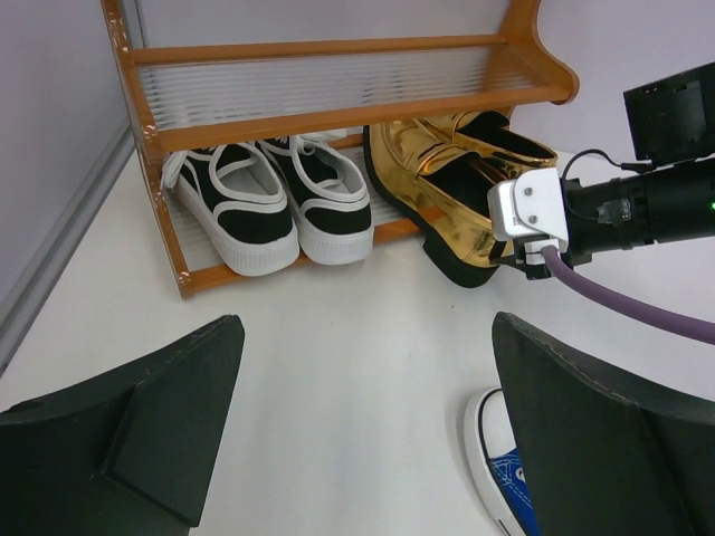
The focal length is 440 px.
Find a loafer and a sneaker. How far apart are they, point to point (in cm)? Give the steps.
Loafer: pixel (436, 181), depth: about 50.0 cm
Sneaker: pixel (229, 187), depth: about 41.4 cm
Offset across the image: about 21.2 cm
Depth offset = 50.0 - 41.4 = 8.6 cm
Total distance = sqrt(offset across the image^2 + depth offset^2) = sqrt(21.2^2 + 8.6^2) = 22.9 cm
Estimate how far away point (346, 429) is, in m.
0.382
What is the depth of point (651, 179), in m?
0.298
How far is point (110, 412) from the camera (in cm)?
7.5
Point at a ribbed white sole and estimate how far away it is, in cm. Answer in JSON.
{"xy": [249, 259], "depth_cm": 41.5}
